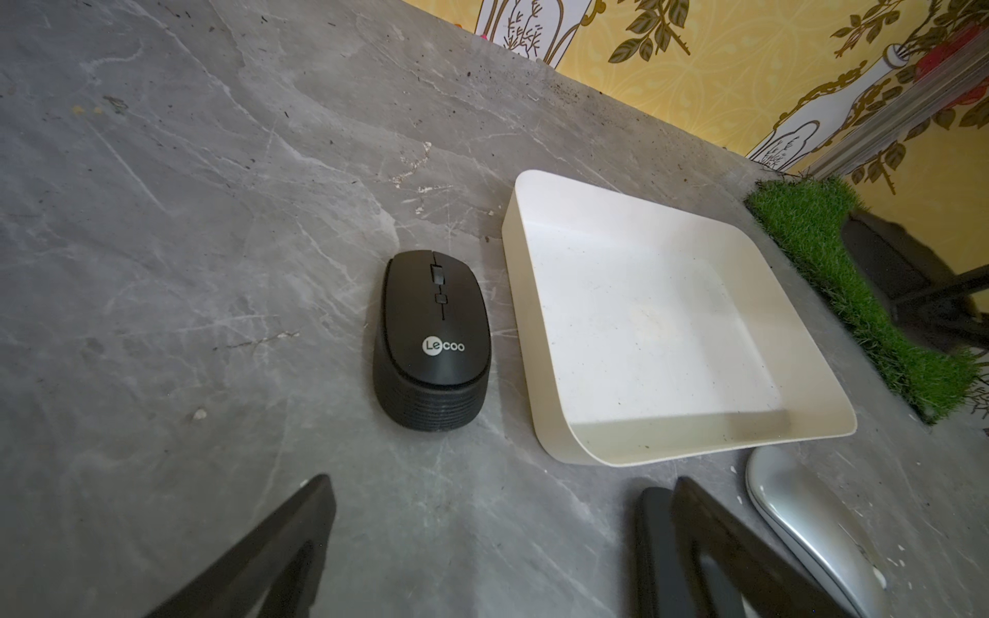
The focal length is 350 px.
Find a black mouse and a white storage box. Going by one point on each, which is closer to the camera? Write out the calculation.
Black mouse: pixel (434, 331), depth ~ 16.8 cm
White storage box: pixel (675, 361), depth ~ 27.4 cm
Comparison: 16.8 < 27.4
Closer to the camera: black mouse
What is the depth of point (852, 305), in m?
0.429
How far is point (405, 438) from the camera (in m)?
0.168
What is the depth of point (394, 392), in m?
0.156
